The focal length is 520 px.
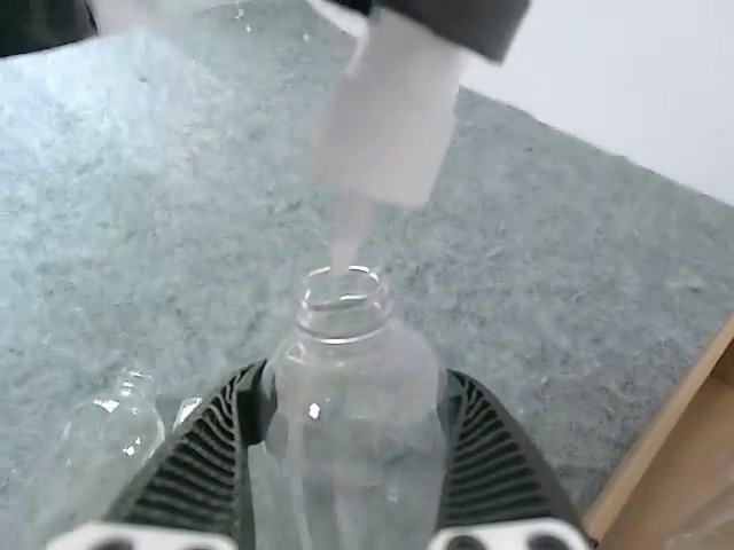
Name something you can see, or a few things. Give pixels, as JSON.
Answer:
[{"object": "open bottle", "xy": [344, 332]}]

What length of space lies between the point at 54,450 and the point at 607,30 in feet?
1.454

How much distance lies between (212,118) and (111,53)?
13.8 centimetres

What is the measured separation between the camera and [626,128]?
16.52 inches

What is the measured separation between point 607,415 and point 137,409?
0.223 metres

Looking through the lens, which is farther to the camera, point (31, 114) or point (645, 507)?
point (31, 114)

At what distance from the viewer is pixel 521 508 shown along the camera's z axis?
83 mm

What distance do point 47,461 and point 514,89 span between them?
0.440 metres

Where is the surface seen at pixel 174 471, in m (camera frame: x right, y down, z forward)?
(-0.035, 0.033, 0.089)

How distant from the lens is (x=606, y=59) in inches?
15.96

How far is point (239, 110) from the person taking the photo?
0.399m

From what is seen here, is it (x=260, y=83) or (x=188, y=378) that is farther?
(x=260, y=83)

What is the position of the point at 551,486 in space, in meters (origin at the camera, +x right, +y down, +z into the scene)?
(0.029, 0.035, 0.086)

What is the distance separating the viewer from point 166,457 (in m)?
0.091

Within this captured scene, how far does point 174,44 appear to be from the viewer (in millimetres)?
462

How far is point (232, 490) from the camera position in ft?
0.291

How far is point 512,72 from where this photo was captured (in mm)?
464

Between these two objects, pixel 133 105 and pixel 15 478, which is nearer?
pixel 15 478
